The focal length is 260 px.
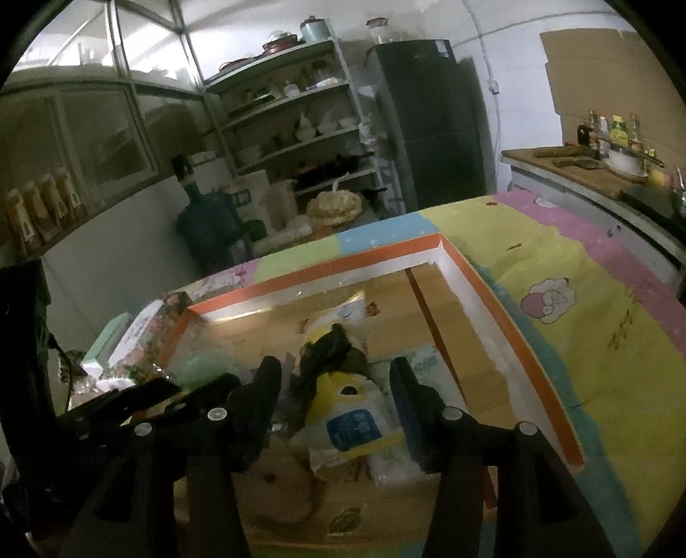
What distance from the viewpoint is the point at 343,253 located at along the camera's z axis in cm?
34.2

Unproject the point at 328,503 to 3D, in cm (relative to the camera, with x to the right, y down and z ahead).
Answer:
(-0.5, 11.6, 11.2)

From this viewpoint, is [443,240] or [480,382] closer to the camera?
[480,382]

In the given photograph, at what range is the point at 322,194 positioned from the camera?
119.3 cm

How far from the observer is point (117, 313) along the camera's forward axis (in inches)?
21.51

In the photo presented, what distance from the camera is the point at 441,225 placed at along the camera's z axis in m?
0.32

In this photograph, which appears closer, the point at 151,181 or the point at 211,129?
the point at 151,181

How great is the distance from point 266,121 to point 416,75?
116.4cm

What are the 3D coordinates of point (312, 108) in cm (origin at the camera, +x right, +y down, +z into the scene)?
(-18.5, -142.0, 166.5)

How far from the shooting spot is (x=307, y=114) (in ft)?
5.54

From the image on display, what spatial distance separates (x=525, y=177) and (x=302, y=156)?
162.0 cm

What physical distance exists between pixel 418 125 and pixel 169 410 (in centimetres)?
186.7

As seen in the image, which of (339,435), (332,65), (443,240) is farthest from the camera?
(332,65)

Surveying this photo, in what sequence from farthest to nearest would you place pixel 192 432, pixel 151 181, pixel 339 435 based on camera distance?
pixel 151 181 > pixel 339 435 > pixel 192 432

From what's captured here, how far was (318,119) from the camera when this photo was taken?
1.72 metres

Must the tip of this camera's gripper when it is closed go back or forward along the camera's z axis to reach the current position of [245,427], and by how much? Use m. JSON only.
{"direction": "back", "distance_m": 0.061}

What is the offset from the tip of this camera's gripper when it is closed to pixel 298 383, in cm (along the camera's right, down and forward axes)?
(-2.3, 1.4, 1.3)

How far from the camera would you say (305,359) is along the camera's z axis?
0.14 meters

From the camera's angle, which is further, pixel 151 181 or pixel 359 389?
pixel 151 181

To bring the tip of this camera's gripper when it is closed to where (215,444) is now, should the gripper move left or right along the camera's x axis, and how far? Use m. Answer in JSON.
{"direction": "left", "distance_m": 0.035}

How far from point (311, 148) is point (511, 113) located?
151.4 centimetres

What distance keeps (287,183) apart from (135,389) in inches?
54.51

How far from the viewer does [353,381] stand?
125 millimetres

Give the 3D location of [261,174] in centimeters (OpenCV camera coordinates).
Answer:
(-37.2, -59.0, 118.1)

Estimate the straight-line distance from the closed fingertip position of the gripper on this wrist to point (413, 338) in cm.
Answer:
8.2

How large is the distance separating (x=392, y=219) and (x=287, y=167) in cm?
180.9

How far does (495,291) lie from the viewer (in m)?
0.20
